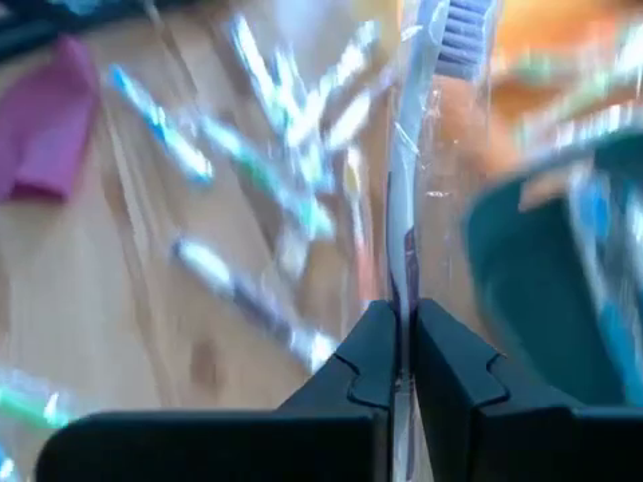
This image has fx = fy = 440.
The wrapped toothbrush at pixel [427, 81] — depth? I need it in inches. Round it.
4 inches.
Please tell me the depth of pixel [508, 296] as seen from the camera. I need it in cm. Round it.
25 centimetres.
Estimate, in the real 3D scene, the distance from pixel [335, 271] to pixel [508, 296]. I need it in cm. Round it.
11 centimetres.
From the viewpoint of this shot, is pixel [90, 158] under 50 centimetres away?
Yep.
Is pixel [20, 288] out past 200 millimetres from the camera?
Yep.
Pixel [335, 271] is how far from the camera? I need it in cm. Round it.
29 centimetres.
